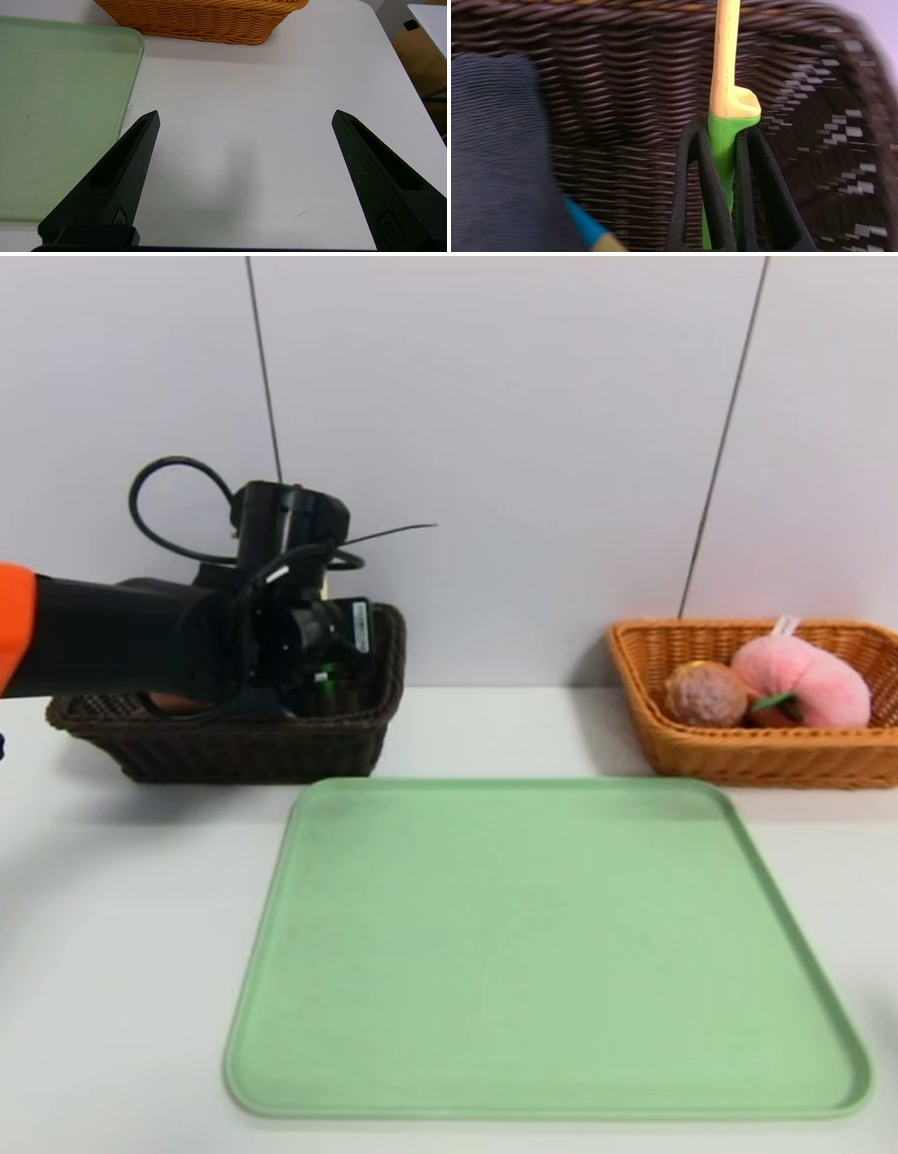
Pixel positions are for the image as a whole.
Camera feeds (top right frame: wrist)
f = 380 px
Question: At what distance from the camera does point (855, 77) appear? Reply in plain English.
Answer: About 15 centimeters.

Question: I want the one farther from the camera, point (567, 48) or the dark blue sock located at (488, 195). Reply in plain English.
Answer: Point (567, 48) is the more distant one.

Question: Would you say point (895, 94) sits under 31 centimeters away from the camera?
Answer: yes

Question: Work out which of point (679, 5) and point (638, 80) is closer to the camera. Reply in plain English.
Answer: The closer one is point (679, 5).

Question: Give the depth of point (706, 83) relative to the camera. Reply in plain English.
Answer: Close to 19 centimeters.

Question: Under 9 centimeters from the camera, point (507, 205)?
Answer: no

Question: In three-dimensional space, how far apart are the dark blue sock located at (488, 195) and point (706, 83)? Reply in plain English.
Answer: Around 11 centimeters, point to point.

